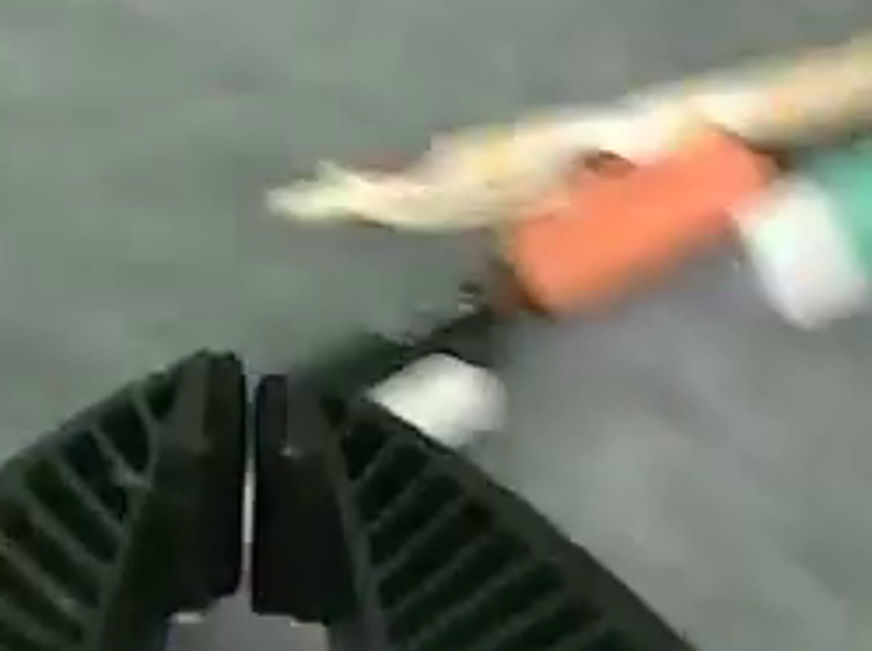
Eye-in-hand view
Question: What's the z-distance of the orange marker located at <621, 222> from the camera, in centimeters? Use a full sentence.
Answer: The distance between the lens and the orange marker located at <621, 222> is 25.8cm.

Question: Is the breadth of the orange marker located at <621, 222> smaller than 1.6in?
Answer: Yes

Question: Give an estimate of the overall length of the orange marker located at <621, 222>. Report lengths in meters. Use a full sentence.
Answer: The object referred to as the orange marker located at <621, 222> is roughly 0.045m long.

